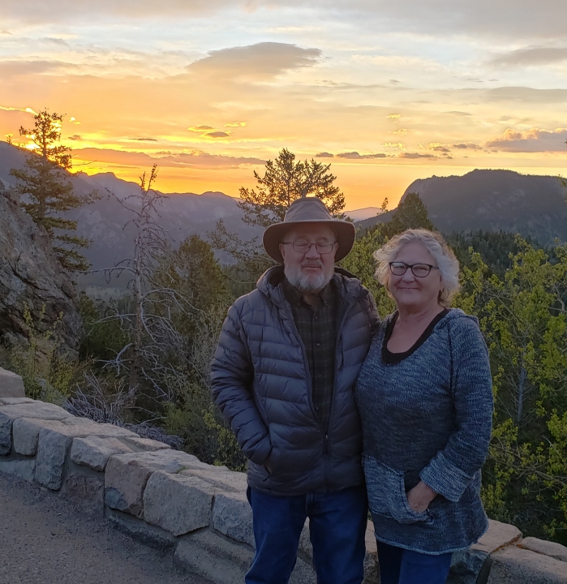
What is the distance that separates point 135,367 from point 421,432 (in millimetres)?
12957

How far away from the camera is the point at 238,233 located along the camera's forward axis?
75.4ft

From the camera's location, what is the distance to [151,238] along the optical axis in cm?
1345

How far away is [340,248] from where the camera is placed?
2852 millimetres

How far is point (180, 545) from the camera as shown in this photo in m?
3.51

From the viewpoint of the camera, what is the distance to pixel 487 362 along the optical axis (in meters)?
2.13

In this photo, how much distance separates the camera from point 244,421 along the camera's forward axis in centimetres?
247

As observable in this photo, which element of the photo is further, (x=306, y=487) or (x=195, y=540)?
(x=195, y=540)

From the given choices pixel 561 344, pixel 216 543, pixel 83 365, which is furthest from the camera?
pixel 83 365

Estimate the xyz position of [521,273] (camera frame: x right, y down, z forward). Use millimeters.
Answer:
(2713, -208, 6988)

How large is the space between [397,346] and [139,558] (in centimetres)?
225

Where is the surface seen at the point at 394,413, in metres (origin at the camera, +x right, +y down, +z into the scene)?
(0.41, 0.45, 2.26)

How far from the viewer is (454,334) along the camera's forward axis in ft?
7.16

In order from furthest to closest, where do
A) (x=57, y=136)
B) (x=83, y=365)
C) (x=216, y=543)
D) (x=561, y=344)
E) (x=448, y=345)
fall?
(x=57, y=136) > (x=83, y=365) > (x=561, y=344) > (x=216, y=543) > (x=448, y=345)

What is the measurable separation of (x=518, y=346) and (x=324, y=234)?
17.4 ft

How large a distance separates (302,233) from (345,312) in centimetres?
39

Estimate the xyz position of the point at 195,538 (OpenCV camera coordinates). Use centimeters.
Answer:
(-49, 138, 343)

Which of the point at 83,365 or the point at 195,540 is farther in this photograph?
the point at 83,365

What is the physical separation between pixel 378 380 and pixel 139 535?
86.4 inches

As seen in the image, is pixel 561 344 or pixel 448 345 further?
pixel 561 344

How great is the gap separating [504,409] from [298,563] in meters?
6.87

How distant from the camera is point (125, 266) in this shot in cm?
1275

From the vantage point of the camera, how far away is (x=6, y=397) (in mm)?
5605
